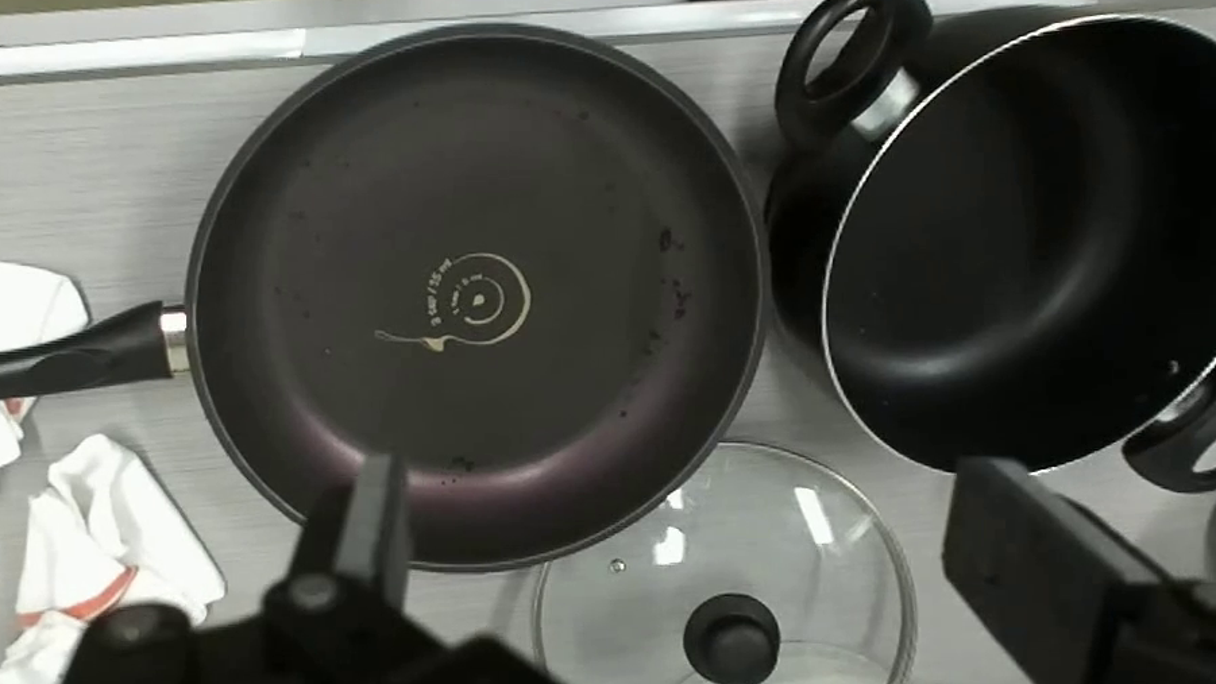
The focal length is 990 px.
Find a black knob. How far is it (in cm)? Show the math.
Location: (730, 626)
Opposite edges: (687, 624), (777, 654)
Span in the image = √((777 - 687)² + (654 - 624)²) = 95 px
Real span ≈ 5.7 cm
Distance = focal length × real span / span in the image = 990 × 5.7 / 95 = 59.4 cm
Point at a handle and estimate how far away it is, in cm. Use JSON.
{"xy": [130, 350], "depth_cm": 51.3}
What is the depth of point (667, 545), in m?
0.662
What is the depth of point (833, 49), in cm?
53.0
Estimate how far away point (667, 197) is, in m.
0.554
